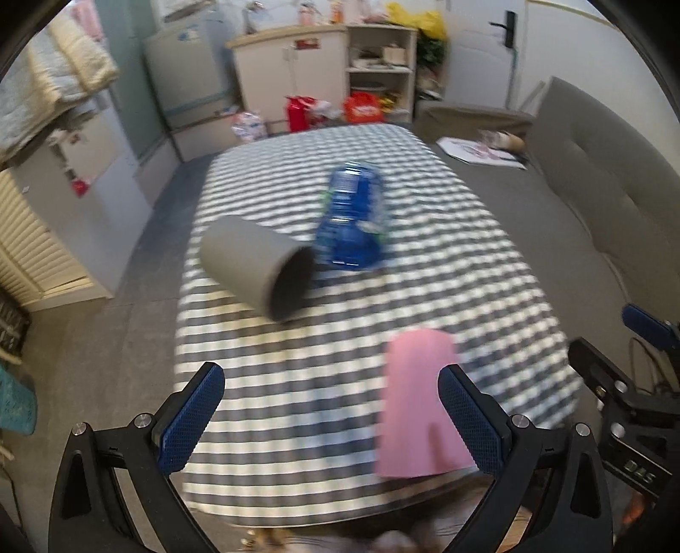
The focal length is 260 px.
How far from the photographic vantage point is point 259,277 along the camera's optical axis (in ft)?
0.60

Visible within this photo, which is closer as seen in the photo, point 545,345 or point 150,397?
point 545,345

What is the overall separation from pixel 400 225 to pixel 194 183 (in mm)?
1544

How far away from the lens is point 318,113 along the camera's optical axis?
1.31 metres

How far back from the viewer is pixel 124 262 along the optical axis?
3.316ft

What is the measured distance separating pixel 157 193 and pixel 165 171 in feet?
0.70

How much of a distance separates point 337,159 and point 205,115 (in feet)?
5.30

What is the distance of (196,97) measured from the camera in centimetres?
120.2

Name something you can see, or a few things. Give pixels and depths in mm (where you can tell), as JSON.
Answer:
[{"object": "blue packet", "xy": [352, 221], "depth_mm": 208}, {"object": "pink cup", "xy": [418, 404]}, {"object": "grey cup", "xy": [259, 272], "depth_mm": 185}, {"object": "striped tablecloth", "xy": [297, 404], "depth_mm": 193}]

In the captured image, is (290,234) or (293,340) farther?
(290,234)

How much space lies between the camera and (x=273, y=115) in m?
1.49

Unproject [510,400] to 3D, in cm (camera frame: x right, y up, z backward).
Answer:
(15.7, -9.5, -17.4)

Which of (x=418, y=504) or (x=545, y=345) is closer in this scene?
(x=418, y=504)

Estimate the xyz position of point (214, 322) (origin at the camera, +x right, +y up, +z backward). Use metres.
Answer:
(-0.114, -0.030, -0.237)

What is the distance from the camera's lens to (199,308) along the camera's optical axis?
0.809 ft

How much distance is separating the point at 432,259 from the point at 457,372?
188mm

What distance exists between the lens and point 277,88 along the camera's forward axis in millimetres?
1329

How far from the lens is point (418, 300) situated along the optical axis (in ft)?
0.78
